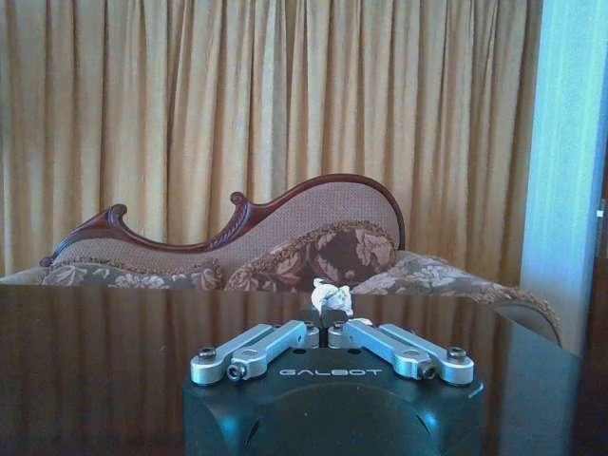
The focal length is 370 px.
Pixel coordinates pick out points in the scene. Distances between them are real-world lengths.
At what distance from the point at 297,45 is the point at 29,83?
1577mm

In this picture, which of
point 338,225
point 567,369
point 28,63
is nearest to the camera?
point 567,369

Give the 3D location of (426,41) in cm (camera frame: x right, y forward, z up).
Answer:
(78.1, 228.9, 117.4)

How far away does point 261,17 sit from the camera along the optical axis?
2.179 metres

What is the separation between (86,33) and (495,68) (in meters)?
2.491

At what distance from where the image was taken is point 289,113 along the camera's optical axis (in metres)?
2.278

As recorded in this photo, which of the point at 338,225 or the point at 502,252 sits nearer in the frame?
the point at 338,225

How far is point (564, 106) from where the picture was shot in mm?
1730

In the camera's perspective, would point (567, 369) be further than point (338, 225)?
No

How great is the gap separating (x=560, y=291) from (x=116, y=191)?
2438 mm

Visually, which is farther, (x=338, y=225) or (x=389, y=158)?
(x=389, y=158)

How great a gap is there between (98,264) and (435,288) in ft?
4.241

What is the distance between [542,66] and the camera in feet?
6.199

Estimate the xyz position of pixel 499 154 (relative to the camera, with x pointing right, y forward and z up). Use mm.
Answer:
(1281, 2377, 490)

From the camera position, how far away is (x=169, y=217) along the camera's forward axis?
2254 mm

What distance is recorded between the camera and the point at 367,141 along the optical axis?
232.4 centimetres

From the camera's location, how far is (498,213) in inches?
94.48

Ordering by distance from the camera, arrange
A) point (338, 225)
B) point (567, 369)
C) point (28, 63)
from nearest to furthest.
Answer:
point (567, 369), point (338, 225), point (28, 63)

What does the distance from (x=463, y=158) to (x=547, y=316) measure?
5.110 ft

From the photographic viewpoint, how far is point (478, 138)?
2369mm

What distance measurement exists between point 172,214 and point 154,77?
81.0 cm

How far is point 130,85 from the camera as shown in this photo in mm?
2184

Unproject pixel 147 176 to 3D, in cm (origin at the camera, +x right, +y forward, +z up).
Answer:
(-91.6, 222.7, 32.6)
